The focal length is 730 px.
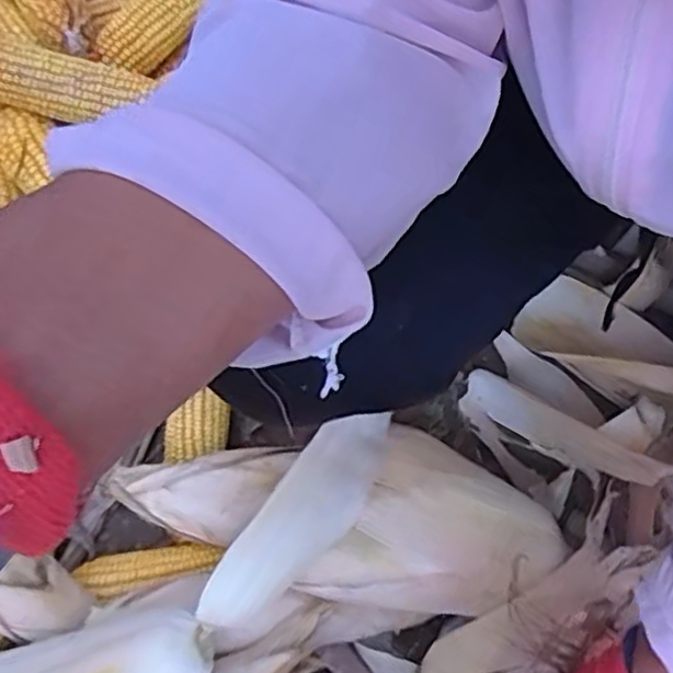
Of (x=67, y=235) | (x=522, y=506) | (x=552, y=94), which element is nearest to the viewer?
(x=67, y=235)

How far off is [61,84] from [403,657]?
54.0cm

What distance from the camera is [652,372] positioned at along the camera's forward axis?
578 mm

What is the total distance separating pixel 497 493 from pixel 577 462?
0.08 meters

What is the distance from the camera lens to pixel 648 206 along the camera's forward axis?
0.28m

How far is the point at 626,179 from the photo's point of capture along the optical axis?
275 millimetres

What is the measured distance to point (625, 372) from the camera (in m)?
0.59

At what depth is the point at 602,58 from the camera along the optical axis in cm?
25.2

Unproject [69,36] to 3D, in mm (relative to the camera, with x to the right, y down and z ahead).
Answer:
(-225, -259, 651)

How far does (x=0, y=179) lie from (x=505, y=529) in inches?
20.04

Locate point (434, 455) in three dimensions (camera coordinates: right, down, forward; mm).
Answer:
(79, 91, 574)

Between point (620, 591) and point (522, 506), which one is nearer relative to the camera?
point (620, 591)

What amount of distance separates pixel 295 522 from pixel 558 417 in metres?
0.23

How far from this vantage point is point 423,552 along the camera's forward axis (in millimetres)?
547

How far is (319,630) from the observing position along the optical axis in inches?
22.84

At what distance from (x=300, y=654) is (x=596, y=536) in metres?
0.23

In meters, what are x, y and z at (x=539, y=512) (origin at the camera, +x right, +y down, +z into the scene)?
(0.162, 0.138, 0.574)

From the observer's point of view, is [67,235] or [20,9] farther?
[20,9]

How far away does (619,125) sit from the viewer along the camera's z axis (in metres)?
0.26

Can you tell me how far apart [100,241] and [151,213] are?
0.01 metres

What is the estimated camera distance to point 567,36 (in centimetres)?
25.2

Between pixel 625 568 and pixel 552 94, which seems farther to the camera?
pixel 625 568

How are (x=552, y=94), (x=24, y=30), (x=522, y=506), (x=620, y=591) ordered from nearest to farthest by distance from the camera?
(x=552, y=94), (x=620, y=591), (x=522, y=506), (x=24, y=30)
